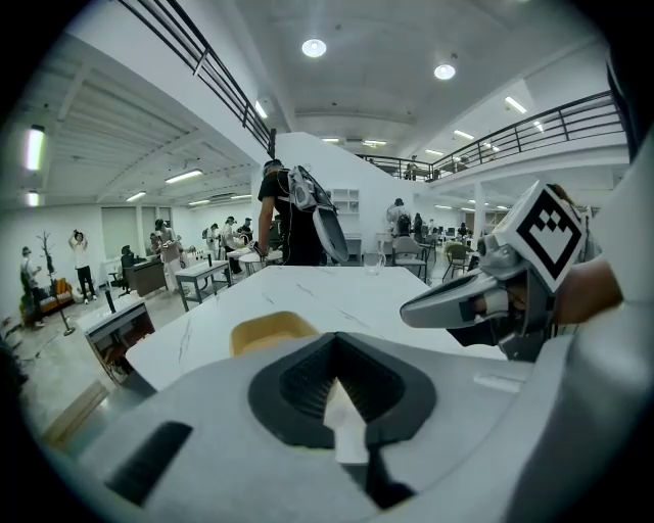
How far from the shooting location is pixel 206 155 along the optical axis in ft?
8.099

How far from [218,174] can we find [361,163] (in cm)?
410.7

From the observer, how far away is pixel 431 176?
5.647 meters

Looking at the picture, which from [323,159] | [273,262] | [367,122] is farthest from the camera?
[367,122]

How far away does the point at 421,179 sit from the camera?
19.214 feet

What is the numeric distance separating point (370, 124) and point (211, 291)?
8.635 meters

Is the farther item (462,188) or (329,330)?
(462,188)

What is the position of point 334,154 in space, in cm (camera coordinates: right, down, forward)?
(12.7, -297.8, 381.8)

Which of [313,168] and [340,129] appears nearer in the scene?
[313,168]

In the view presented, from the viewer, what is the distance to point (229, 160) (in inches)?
118.66

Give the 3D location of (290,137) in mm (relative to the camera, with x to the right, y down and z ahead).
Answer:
(-1150, -3621, 3730)

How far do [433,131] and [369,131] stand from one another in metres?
3.080

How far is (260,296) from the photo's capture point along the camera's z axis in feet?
1.423

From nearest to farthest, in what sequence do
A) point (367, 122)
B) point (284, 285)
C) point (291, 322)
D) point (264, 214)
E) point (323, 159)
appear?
1. point (291, 322)
2. point (284, 285)
3. point (264, 214)
4. point (323, 159)
5. point (367, 122)

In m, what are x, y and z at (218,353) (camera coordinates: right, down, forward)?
(-0.190, 0.159, 0.205)

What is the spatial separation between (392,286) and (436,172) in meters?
7.636

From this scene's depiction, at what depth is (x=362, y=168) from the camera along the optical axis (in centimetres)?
392.7

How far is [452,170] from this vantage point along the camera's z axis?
4.602 m

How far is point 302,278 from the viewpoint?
0.606m

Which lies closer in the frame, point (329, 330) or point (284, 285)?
point (329, 330)

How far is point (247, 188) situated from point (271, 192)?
5.243 meters

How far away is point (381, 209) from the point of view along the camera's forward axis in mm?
4198

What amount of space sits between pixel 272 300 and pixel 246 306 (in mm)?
71
